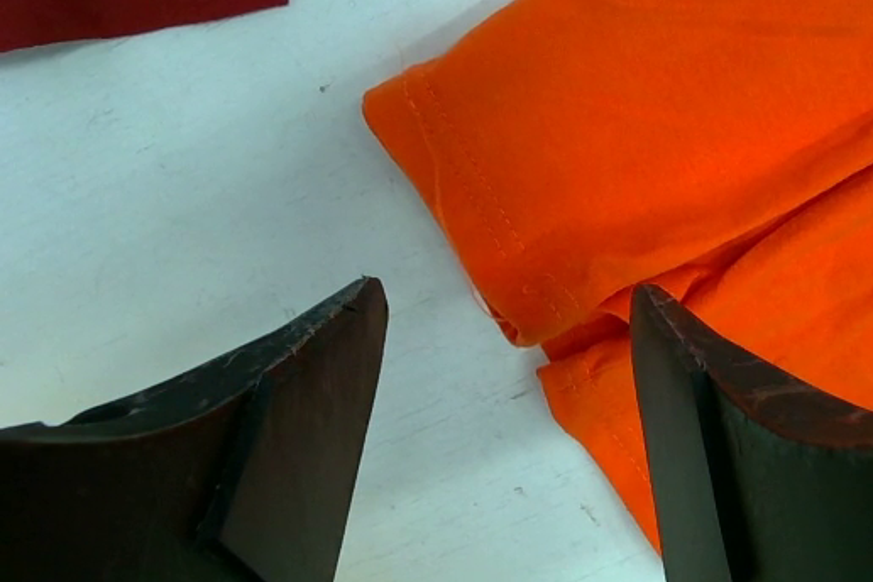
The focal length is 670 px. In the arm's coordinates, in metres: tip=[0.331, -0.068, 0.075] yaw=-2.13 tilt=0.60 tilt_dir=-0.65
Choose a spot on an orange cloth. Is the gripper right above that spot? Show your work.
Orange cloth: at (790, 107)
Going straight down, the gripper lands at: (502, 230)
Offset right in the picture ≈ 0.087 m
Offset up in the picture ≈ 0.036 m
Picture right, in the arm's axes = (cos(yaw), sin(yaw)) = (cos(-2.13), sin(-2.13)) = (-0.531, -0.848)
Picture up, in the arm's axes = (-sin(yaw), cos(yaw)) = (0.848, -0.531)
Move = offset right * picture right + offset up * picture up = 0.087 * (-0.531, -0.848) + 0.036 * (0.848, -0.531) = (-0.016, -0.093) m
Target = tip + move = (0.331, -0.068) + (-0.016, -0.093) = (0.315, -0.161) m
Distance to move = sqrt((-0.016)^2 + (-0.093)^2) = 0.094 m
Lined up (within 0.02 m)? 0.094 >= 0.02, so no
